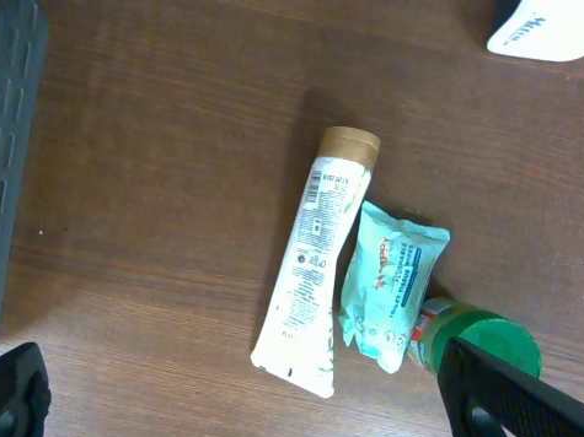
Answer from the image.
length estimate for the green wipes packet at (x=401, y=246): 11.6 cm
